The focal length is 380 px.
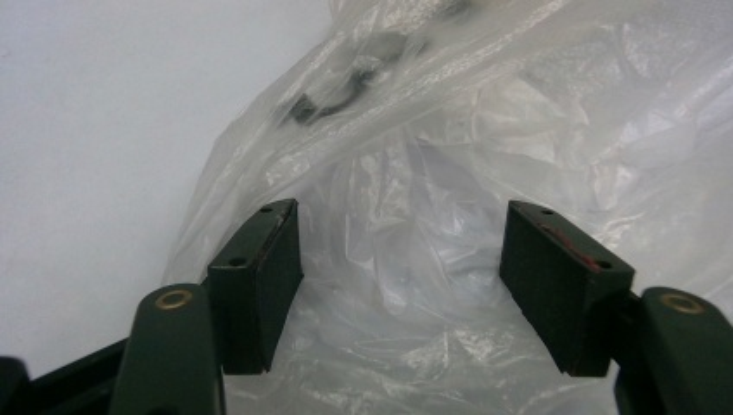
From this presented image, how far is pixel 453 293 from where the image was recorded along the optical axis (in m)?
0.093

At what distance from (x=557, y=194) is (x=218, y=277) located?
0.088 metres

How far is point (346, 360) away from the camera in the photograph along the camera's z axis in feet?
0.281

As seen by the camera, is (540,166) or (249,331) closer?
(249,331)

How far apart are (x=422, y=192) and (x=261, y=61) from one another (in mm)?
78

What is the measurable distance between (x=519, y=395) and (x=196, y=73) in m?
0.138

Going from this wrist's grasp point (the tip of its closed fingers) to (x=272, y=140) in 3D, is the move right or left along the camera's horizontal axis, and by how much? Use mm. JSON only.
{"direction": "left", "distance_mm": 38}

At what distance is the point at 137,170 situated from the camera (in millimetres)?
117

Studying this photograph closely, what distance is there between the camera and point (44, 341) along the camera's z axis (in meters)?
0.098

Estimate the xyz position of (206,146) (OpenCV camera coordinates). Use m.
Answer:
(-0.052, -0.020, 0.121)

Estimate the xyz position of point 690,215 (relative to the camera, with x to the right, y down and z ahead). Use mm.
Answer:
(99, 2, 114)

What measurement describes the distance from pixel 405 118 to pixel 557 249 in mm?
58

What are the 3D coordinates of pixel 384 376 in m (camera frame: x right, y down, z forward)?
(0.004, 0.038, 0.084)

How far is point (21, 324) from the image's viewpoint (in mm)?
99

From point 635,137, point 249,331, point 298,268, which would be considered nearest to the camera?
point 249,331

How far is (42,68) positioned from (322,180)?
11.3 cm

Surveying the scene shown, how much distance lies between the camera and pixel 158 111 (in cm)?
12.5

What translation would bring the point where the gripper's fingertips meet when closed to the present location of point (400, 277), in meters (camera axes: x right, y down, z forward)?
(-0.001, 0.010, -0.019)

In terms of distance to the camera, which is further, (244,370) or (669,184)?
(669,184)

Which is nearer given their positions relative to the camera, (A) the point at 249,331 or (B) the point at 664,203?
(A) the point at 249,331

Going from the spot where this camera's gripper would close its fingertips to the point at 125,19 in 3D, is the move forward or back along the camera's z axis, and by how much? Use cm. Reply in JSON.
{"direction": "forward", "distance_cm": 2.6}

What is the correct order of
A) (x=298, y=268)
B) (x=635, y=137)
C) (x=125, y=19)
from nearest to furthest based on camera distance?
1. (x=298, y=268)
2. (x=635, y=137)
3. (x=125, y=19)

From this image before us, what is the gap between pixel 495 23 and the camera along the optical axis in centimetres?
13.1

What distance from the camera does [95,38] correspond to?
0.446 ft

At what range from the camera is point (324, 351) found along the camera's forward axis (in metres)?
0.086

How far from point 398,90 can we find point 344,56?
0.026 meters

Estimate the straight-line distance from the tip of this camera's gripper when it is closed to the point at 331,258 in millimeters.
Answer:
26
